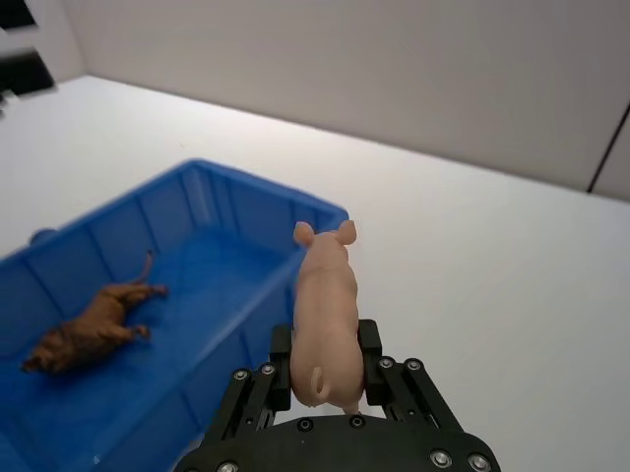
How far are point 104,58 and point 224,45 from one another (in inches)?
13.81

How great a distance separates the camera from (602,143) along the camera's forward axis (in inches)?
15.83

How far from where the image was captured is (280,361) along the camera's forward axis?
154 millimetres

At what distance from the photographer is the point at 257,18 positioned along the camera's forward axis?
54.3cm

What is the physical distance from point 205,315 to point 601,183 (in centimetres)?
43.7

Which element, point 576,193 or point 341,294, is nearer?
point 341,294

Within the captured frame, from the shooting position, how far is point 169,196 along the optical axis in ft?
1.167

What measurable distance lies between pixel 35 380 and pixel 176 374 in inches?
5.87

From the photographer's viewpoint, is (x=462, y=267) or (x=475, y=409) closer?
(x=475, y=409)

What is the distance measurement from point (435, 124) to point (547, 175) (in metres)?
0.145

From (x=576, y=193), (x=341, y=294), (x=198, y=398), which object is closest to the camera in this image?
(x=341, y=294)

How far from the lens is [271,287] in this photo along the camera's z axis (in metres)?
0.241

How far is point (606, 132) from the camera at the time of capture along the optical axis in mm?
395

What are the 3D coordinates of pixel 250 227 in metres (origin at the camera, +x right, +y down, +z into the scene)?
(-0.059, -0.008, 0.368)

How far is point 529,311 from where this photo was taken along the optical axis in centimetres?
30.5

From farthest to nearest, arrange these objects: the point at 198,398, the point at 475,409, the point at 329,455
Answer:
the point at 475,409
the point at 198,398
the point at 329,455

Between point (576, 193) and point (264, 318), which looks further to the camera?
point (576, 193)

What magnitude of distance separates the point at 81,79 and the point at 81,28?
3.82 inches

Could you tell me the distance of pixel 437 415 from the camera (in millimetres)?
120

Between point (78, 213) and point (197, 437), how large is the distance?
31.8 centimetres

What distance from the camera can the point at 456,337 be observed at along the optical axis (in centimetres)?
29.0

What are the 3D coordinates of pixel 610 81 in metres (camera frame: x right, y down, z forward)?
(0.287, -0.150, 0.370)

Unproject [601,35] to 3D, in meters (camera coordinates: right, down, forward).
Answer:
(0.267, -0.186, 0.356)
